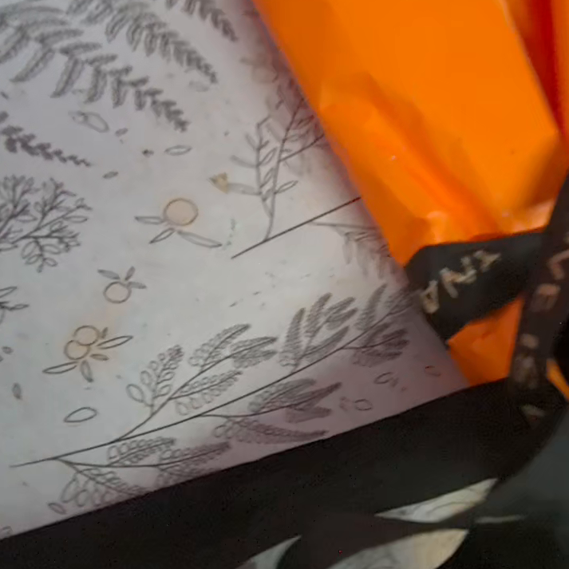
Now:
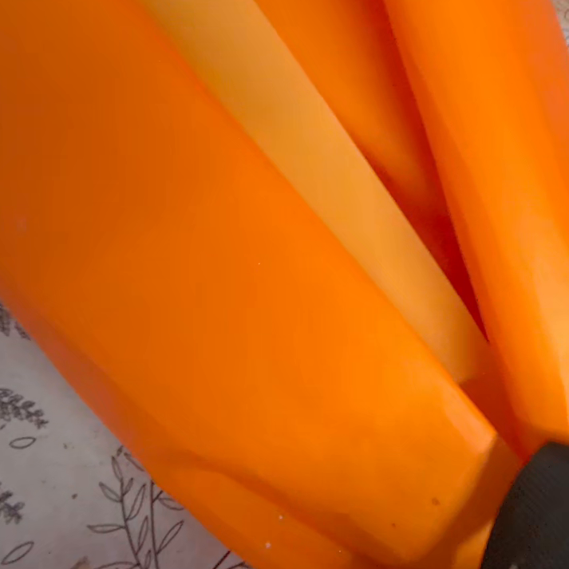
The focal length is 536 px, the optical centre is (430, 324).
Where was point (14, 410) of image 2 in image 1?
[197, 65]
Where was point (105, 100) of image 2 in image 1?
out of view
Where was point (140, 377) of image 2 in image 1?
[352, 16]
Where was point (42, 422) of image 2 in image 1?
[214, 81]
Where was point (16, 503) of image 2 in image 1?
[184, 120]
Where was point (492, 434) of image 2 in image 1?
[556, 131]
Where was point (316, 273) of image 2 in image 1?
out of view
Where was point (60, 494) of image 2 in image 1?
[217, 128]
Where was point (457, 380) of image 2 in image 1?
[536, 96]
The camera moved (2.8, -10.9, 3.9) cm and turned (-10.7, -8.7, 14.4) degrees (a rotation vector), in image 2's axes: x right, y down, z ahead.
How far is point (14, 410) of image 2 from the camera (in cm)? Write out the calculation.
Match in image 1: (197, 65)
Lens distortion: small, but non-square pixels can throw off triangulation
Depth ≈ 12.6 cm
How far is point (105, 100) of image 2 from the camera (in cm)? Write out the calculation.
Match in image 1: out of view, so can't triangulate
Depth ≈ 8.9 cm
